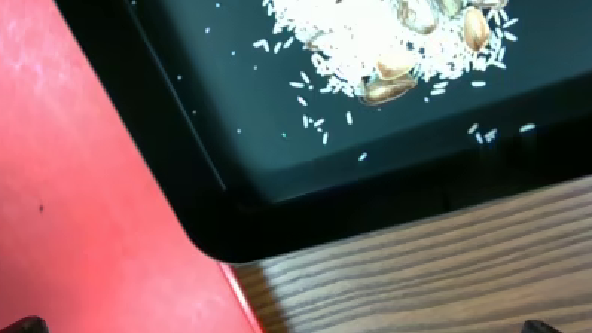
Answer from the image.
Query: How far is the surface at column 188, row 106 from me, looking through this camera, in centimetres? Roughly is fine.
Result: About 26 cm from the camera.
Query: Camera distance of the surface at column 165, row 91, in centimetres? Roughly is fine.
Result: I'd say 25 cm.
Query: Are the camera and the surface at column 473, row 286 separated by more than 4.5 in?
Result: Yep
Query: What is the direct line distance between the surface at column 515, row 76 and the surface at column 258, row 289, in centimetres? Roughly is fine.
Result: 19 cm
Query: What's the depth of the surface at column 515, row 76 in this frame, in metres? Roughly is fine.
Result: The surface at column 515, row 76 sits about 0.22 m away.
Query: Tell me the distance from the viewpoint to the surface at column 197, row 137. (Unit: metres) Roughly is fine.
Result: Around 0.27 m.
